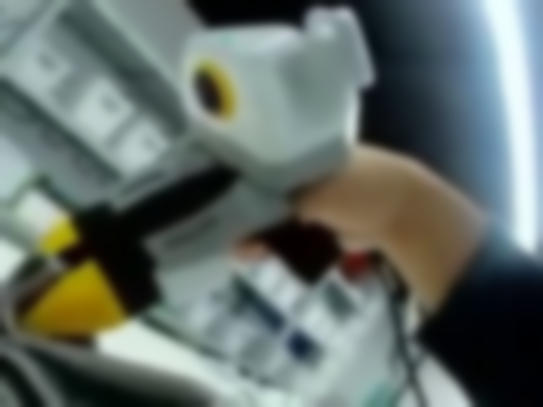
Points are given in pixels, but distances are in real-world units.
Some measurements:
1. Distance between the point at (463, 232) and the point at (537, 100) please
2.58 m
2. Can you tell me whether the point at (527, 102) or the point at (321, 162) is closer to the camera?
the point at (321, 162)
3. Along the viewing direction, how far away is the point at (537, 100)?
2.26 m
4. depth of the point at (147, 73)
2.53 m
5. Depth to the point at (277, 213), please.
0.23 m
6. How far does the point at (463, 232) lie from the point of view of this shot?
0.28 m
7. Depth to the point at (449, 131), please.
3.08 m
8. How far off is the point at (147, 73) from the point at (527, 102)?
2.19 m
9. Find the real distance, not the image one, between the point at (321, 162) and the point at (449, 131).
3.19 m
